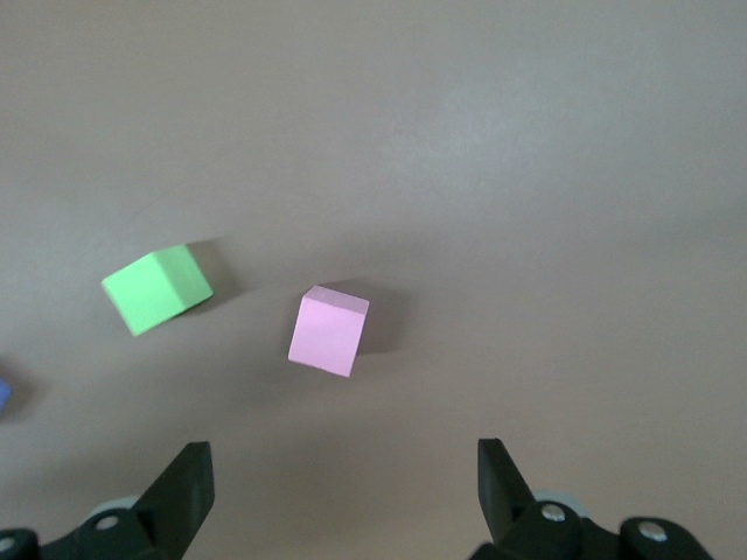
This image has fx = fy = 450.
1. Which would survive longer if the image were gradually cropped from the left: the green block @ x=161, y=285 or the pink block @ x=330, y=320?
the pink block
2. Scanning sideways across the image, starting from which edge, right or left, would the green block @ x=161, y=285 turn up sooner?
left
